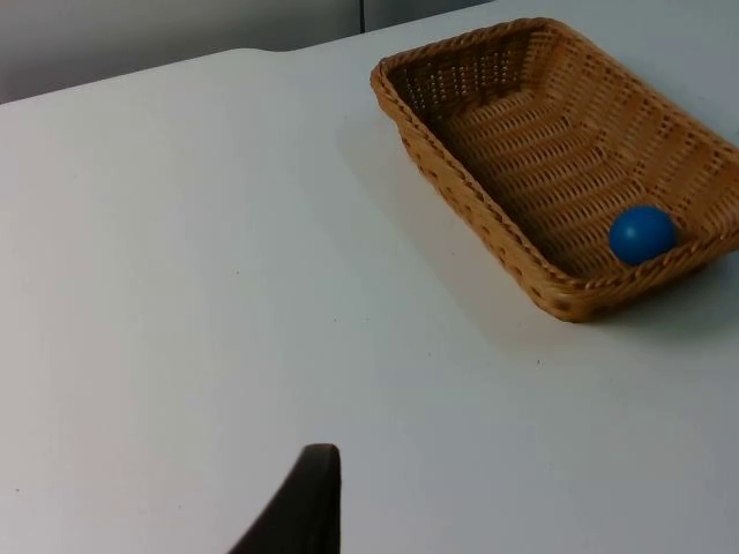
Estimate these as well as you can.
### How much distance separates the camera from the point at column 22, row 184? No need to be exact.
I'd say 60 cm.

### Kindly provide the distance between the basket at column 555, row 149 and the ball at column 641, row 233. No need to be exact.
Estimated: 14 cm.

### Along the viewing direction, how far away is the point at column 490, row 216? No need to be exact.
Depth: 47 cm.

